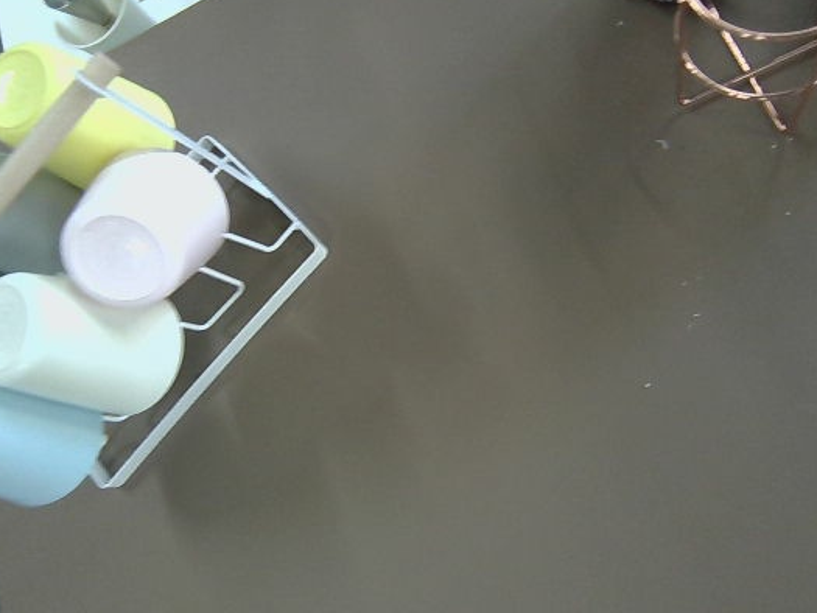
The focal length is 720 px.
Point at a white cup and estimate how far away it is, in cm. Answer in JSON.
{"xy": [151, 220], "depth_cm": 34.7}
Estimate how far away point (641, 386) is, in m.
0.415
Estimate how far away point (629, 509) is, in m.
0.406
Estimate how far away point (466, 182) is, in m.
0.471
